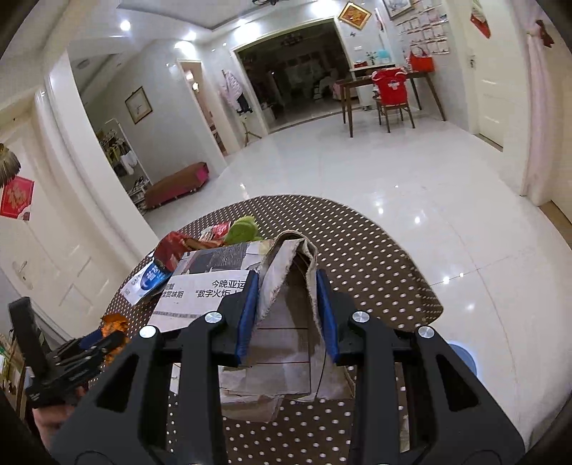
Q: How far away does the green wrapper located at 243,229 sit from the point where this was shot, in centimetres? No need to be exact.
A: About 32 centimetres
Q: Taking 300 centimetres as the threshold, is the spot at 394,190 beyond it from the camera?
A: No
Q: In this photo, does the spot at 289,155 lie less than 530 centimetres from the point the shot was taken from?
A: Yes
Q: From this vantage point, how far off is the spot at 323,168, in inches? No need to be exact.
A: About 84 inches
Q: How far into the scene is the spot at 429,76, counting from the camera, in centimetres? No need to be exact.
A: About 208 centimetres
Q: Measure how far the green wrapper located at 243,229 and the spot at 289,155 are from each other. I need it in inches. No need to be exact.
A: About 103 inches
